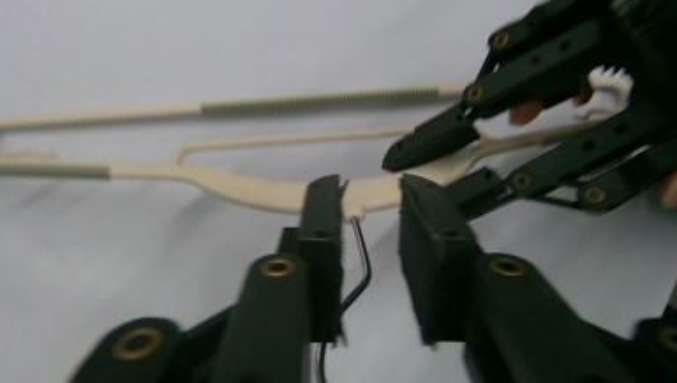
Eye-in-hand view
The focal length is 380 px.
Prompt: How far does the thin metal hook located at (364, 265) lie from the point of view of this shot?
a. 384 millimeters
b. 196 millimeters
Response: b

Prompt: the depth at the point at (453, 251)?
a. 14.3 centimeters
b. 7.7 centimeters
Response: b

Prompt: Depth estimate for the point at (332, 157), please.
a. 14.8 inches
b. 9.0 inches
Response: b

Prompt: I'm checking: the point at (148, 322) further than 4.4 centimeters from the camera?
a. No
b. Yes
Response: b

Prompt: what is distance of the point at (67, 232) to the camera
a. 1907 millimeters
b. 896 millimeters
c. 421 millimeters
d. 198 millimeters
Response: d

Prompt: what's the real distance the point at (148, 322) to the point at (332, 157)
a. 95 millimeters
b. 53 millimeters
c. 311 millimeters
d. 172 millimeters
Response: d

